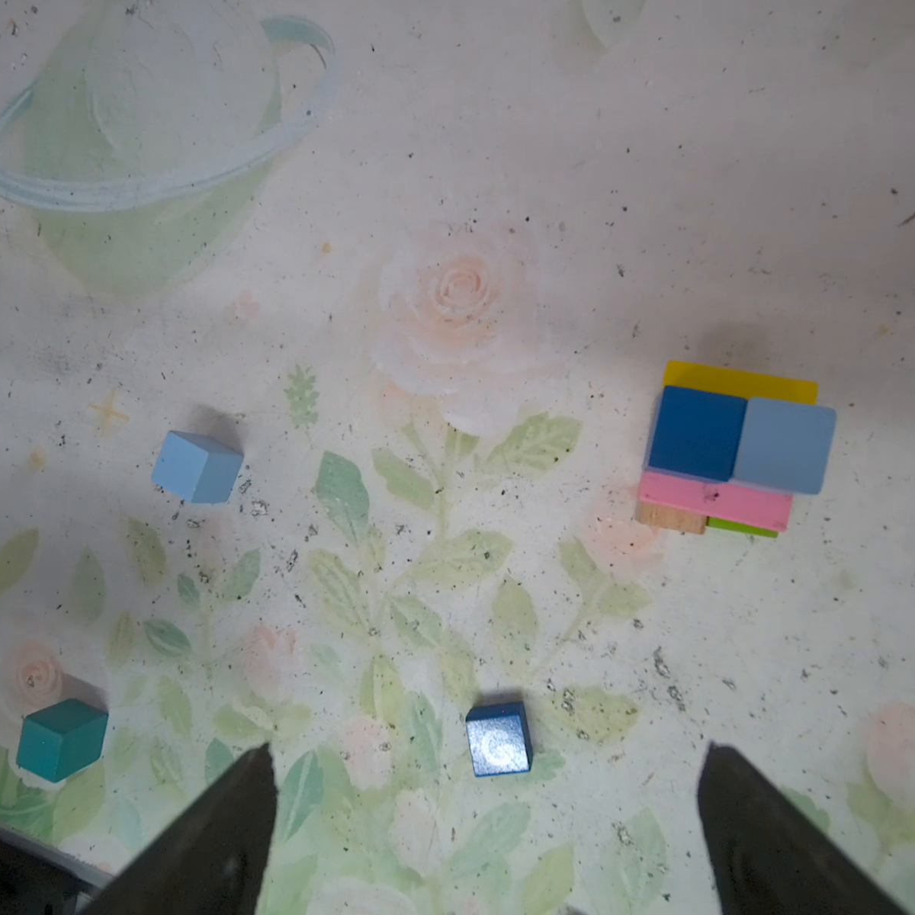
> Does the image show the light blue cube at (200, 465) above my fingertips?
yes
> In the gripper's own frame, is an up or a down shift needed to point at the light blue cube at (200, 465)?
down
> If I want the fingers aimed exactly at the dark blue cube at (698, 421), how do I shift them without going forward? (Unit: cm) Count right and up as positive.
[8.0, 2.1]
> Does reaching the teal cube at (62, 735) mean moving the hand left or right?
left
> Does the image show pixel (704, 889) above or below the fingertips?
below
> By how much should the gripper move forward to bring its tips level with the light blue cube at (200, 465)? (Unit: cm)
20.0
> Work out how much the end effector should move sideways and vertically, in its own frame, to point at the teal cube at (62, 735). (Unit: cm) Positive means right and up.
[-25.2, -17.5]
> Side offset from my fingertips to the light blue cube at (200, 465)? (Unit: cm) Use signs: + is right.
-15.8
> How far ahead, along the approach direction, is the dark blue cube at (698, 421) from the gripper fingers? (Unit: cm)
11.7
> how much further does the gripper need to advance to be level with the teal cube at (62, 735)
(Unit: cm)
15.1
